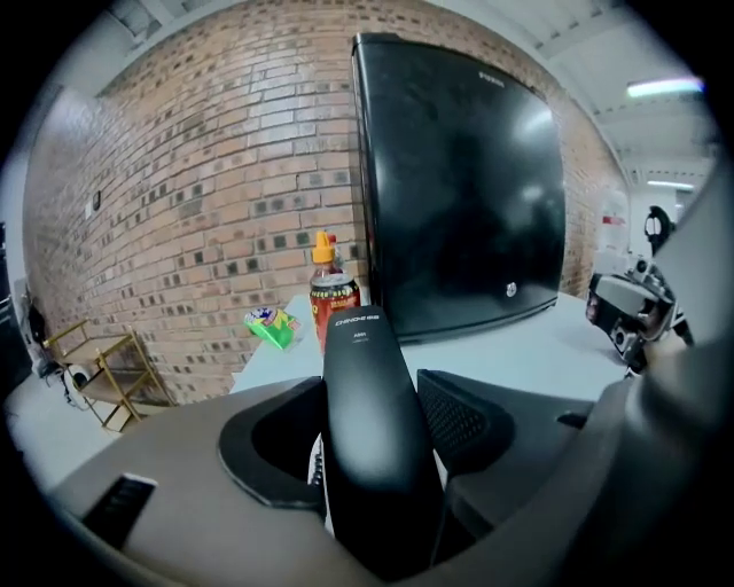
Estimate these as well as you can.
1. How much distance separates the camera from the black screen at (459, 196) (centimeters)? Digits only.
18.9
2. I want to know how far the red can at (334, 302) is from the camera. (Unit: centimeters) Digits only.
20.9
3. Can you tell if the surface at (374, 185) is closer to the camera than the surface at (489, 250)?
yes
